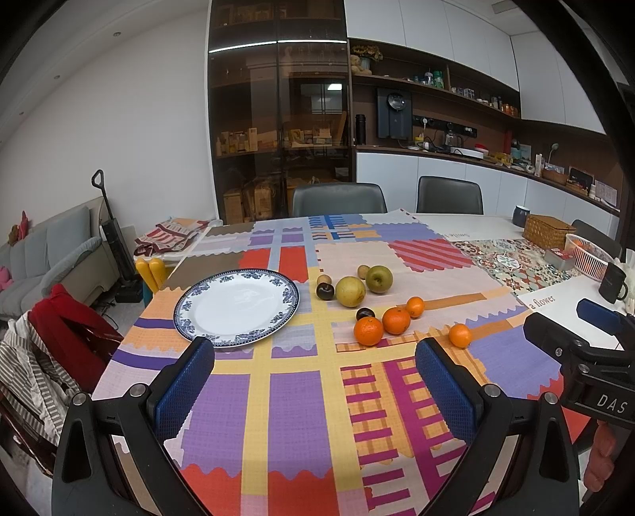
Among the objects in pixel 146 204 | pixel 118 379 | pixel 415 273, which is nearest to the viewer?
pixel 118 379

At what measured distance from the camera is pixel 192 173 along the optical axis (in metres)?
1.532

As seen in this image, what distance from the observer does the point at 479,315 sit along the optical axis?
34.6cm

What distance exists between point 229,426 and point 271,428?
0.151 feet

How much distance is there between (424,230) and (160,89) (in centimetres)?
196.6

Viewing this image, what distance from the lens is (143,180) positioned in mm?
1474

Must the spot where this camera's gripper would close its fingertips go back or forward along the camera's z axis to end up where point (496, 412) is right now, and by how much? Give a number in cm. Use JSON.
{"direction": "back", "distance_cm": 8.0}

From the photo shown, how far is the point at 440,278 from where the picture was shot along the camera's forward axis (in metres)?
0.454

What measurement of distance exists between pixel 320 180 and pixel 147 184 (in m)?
1.340

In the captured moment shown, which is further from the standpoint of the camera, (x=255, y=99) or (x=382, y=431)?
(x=255, y=99)

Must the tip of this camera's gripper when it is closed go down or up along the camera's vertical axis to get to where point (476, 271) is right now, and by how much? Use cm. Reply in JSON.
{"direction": "up", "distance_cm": 3.1}

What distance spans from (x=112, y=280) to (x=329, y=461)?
2.312 m

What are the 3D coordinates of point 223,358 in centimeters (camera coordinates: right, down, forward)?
(-12.3, 11.9, 29.8)

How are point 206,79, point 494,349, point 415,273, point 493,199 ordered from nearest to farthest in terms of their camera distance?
point 494,349, point 415,273, point 206,79, point 493,199

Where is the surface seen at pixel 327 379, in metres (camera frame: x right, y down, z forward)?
(0.015, 0.130, 0.270)

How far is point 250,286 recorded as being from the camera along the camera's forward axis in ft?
1.471

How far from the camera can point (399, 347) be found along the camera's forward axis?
307 millimetres

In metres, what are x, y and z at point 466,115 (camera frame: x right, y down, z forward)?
(1.298, -1.316, 1.467)

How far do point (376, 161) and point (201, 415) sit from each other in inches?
54.24

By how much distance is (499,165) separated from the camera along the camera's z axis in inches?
51.98

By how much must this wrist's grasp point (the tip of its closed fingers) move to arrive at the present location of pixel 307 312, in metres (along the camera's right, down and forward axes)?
(-0.011, 0.032, 0.255)

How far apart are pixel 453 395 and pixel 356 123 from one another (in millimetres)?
1664

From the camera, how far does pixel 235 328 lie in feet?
1.137

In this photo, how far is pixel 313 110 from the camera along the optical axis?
1.246 m

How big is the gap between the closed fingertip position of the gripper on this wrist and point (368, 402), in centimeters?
16.5

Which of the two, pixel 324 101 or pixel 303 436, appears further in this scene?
pixel 324 101

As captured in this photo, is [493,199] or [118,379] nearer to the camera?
[118,379]
